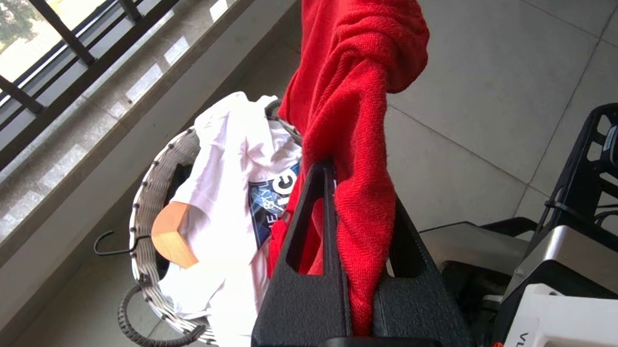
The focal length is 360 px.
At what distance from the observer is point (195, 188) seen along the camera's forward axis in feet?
2.007

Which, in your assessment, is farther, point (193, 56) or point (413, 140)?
point (413, 140)

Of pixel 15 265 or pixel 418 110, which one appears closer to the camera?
pixel 15 265

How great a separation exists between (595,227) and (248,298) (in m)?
0.491

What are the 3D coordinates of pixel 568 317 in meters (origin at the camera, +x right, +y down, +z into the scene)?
(0.269, 0.149, 0.365)

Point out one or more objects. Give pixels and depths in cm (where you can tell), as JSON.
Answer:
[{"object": "laundry basket", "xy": [142, 211], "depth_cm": 61.1}, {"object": "garment", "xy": [357, 90]}]

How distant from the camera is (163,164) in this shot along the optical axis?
25.20 inches

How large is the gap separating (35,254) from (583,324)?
887 mm

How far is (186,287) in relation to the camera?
1.865 ft

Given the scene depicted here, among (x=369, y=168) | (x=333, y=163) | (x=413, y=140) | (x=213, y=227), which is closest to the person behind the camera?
(x=369, y=168)

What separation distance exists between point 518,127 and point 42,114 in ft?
3.734

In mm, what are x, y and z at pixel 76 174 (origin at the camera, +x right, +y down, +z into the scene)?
(-442, 3, 691)

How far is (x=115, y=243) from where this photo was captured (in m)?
0.900

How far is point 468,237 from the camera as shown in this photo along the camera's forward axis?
2.259 feet

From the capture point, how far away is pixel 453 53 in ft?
3.630

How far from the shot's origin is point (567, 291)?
0.445 metres

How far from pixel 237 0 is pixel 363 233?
0.873m

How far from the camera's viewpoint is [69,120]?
70.7 centimetres
